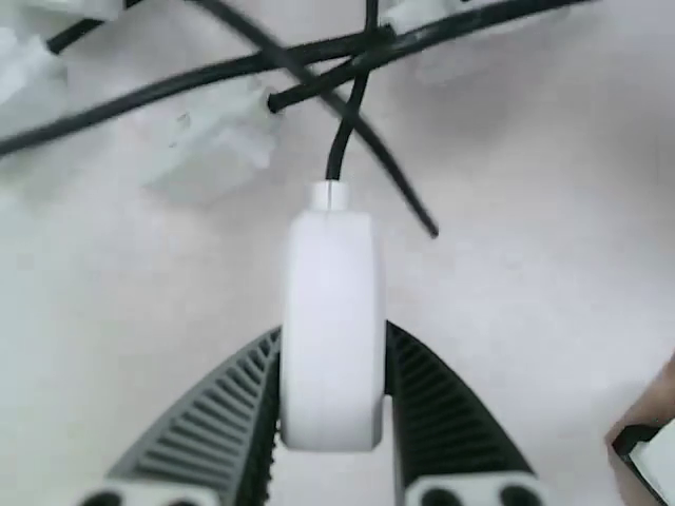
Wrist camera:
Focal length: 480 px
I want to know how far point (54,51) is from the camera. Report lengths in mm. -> About 171 millimetres.
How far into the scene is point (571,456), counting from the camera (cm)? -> About 23.5 centimetres.
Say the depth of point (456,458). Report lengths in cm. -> About 8.2 centimetres.
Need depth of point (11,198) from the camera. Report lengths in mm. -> About 198 millimetres.
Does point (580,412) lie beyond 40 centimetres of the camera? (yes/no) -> No.
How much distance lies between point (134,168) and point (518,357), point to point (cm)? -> About 18.3 centimetres.
